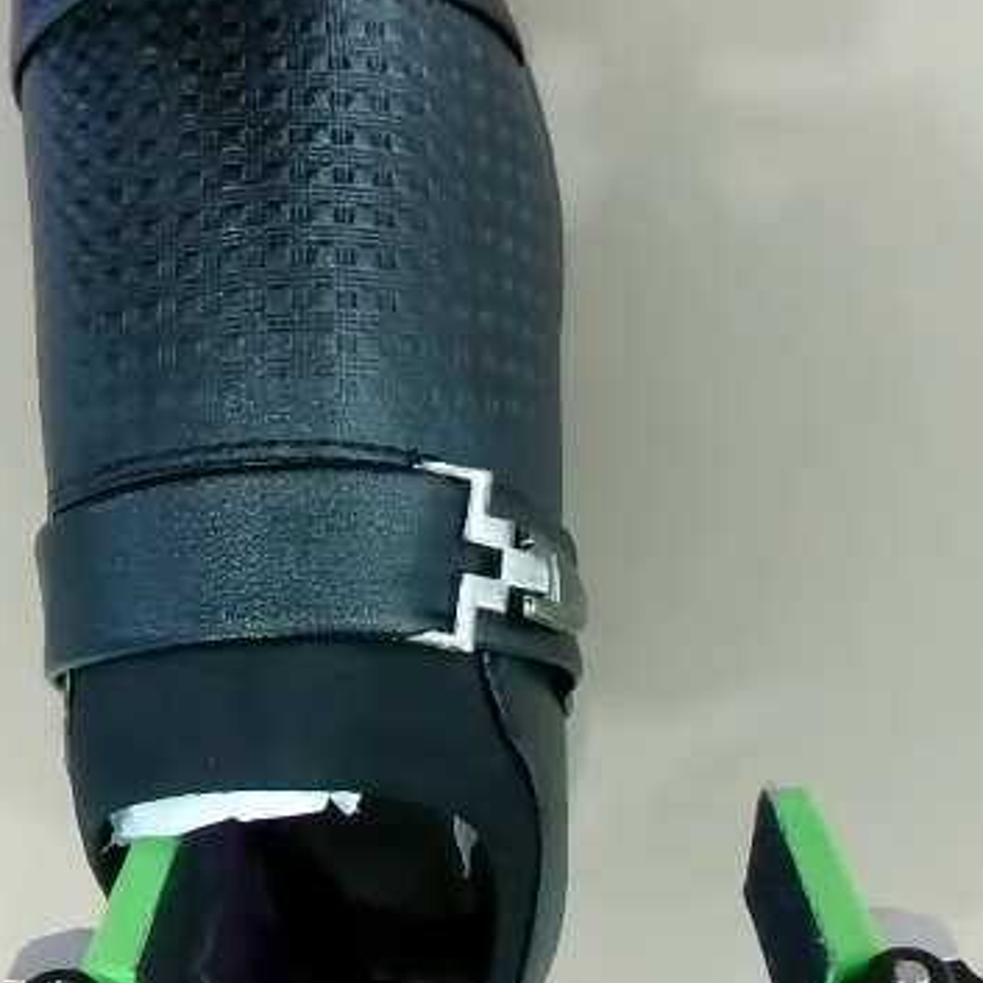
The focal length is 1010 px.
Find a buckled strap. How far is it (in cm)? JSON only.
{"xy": [316, 552], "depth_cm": 12.3}
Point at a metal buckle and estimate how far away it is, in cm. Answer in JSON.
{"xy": [538, 569], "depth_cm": 13.8}
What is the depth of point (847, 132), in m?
0.171
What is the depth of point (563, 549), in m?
0.147
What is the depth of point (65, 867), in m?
0.269
